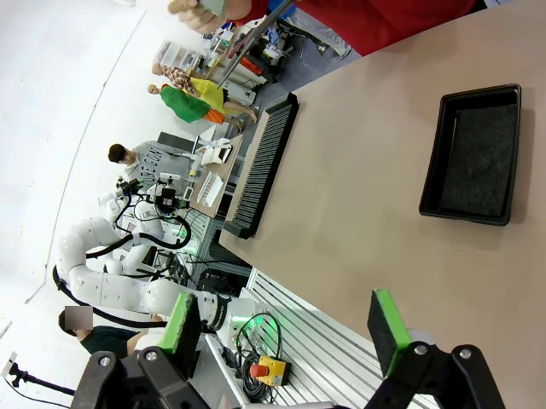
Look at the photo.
<question>depth from camera for the point at <33, 82>
I need it in metres. Digits only.</question>
<answer>3.6</answer>
<question>For this image, determine the depth of the point at <333, 43>. I need it in metres. Digits only.</question>
<answer>2.7</answer>
<question>The point at <33, 183> or the point at <322, 336>, farther from camera?</question>
<answer>point at <33, 183></answer>
<question>Looking at this photo, what's the depth of the point at <437, 218>? I need it in metres. Digits only.</question>
<answer>0.4</answer>
<question>What is the direct line distance between the point at <322, 336> and the point at <316, 129>? I need it in metres. Digits only.</question>
<answer>0.5</answer>
<question>What's the z-distance of the point at <34, 323> from the camera? I need it in metres. Digits only.</question>
<answer>3.1</answer>
<question>Not the pixel distance, the real one: how far is the point at <437, 218> from the point at <33, 183>? I need it in metres. Digits only.</question>
<answer>5.4</answer>
<question>Tell me the distance from the viewpoint to the point at <316, 129>. I need it in metres. Digits only.</question>
<answer>0.8</answer>
